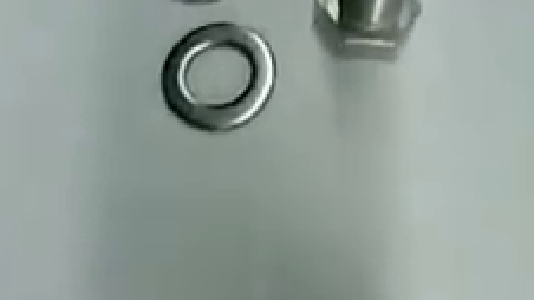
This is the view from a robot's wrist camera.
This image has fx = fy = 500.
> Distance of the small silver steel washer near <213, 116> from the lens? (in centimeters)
Approx. 15.4 centimeters.
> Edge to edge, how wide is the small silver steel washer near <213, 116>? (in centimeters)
Approx. 3.6 centimeters.
